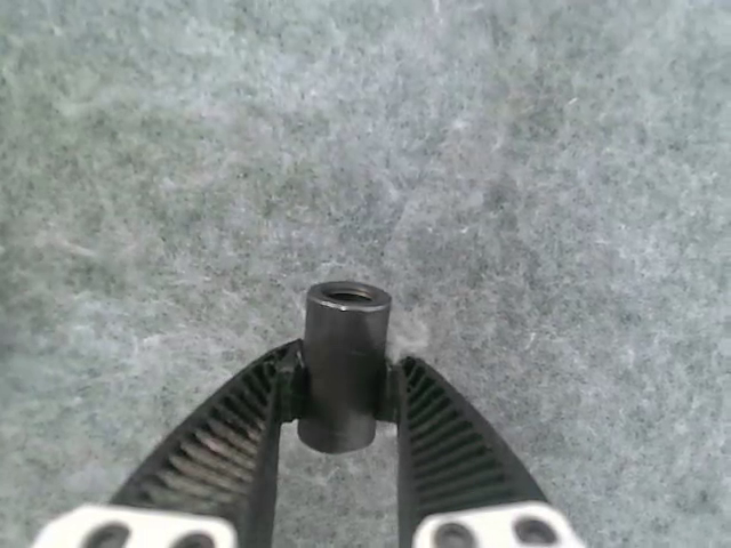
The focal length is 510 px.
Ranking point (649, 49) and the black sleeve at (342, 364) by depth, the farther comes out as point (649, 49).
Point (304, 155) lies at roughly 6 inches from the camera.
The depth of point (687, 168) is 6 inches.
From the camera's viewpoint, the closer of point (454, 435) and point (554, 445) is point (454, 435).
